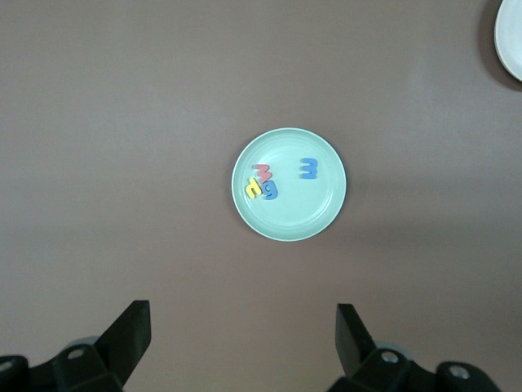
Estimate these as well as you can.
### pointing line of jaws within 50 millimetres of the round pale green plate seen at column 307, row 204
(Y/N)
N.

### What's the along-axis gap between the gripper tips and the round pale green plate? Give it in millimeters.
417

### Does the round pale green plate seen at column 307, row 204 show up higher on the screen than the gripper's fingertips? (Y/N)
Y.

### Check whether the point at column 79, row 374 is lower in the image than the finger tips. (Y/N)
Y.

